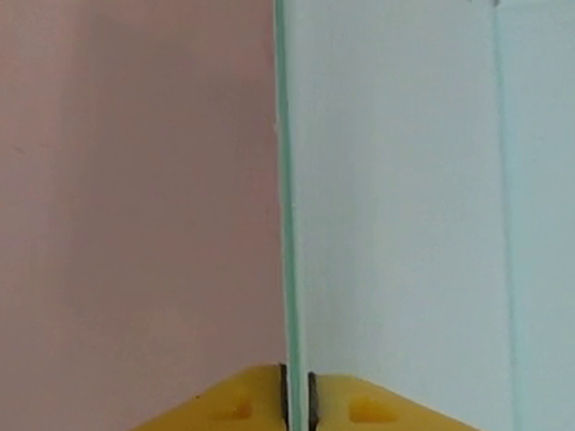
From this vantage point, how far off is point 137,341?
23.6 centimeters
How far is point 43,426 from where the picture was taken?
24.8 centimeters
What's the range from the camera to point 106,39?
24.5 centimeters
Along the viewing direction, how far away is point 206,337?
22.7 centimeters
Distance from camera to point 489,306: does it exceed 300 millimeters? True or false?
false
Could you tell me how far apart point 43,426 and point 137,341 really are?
4.6 centimeters
